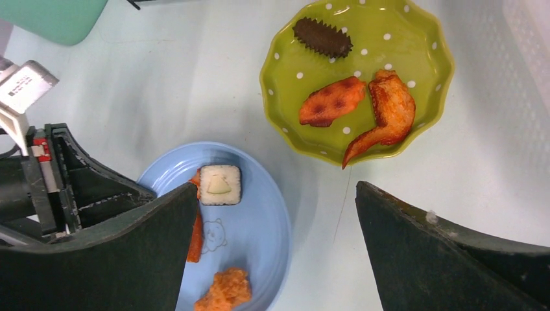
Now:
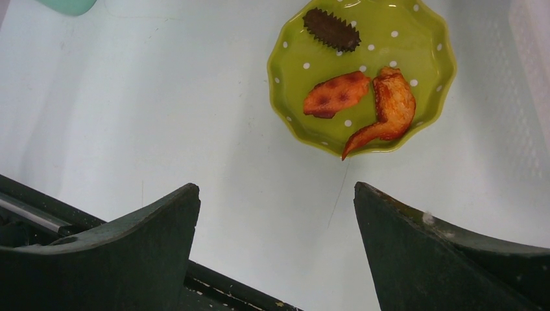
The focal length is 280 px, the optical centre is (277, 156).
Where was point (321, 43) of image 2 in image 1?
[313, 51]
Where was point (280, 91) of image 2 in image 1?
[274, 102]
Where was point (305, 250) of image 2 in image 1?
[311, 267]
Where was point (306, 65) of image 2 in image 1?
[299, 75]
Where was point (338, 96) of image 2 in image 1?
[333, 103]
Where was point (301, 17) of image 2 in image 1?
[291, 27]
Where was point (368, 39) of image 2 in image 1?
[360, 44]
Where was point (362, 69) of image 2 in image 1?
[357, 74]
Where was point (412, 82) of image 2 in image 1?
[410, 83]
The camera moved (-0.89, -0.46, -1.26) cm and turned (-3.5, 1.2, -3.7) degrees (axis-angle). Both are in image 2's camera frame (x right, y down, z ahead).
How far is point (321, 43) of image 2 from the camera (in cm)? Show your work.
In image 1: (313, 51)
Lens distortion: small
With the camera's turn undone = (313, 51) rotated by (3.5, -1.2, 3.7) degrees = (315, 34)
Parallax in y = 34 - 43 = -9 px, too small to triangulate
Depth ~ 32.6 cm
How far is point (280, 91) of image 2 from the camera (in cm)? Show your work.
In image 1: (274, 102)
Lens distortion: small
With the camera's turn undone = (274, 102) rotated by (3.5, -1.2, 3.7) degrees = (272, 84)
Parallax in x = 272 - 280 = -8 px, too small to triangulate
Depth ~ 32.9 cm
